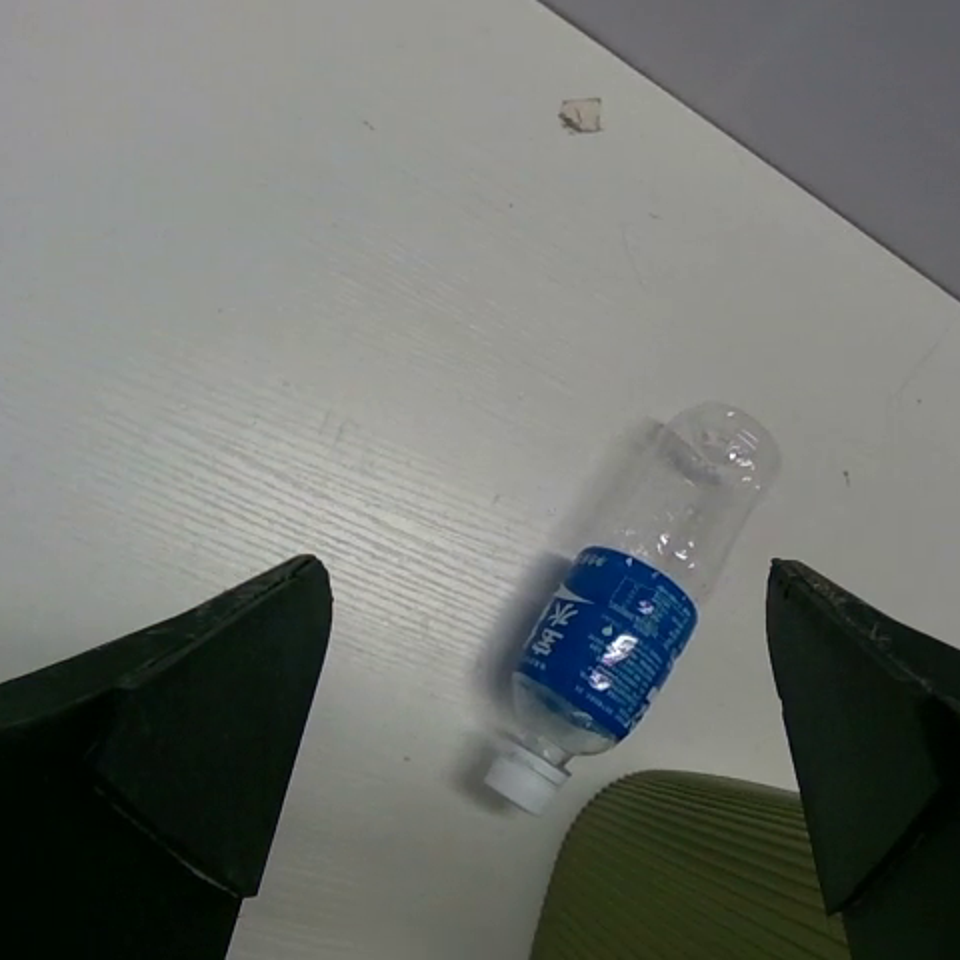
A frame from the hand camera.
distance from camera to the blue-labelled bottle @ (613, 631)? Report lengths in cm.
33.6 centimetres
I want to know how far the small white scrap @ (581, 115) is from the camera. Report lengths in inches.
17.4 inches
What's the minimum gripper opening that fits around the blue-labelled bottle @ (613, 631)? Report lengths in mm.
61 millimetres
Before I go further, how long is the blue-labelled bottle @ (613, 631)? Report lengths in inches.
8.9 inches
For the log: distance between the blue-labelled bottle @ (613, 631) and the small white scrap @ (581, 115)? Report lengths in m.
0.293 metres
